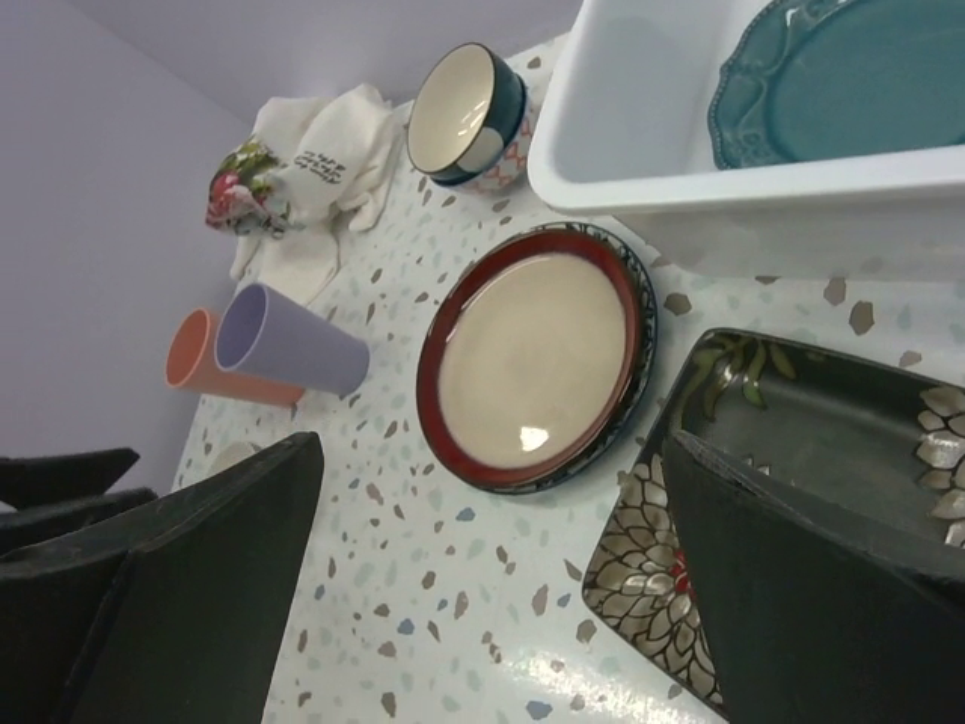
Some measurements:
Q: What's the actual width across the purple cup seen at (269, 338)? Round it.
A: 7 centimeters.
Q: The purple cup seen at (269, 338), length end to end? Round it.
A: 14 centimeters.
Q: What distance is the purple cup seen at (269, 338) from the camera at? Round it.
A: 52 centimeters.
Q: Determine whether the dark floral square plate seen at (855, 430) or the orange cup seen at (192, 370) is closer to the camera.
A: The dark floral square plate.
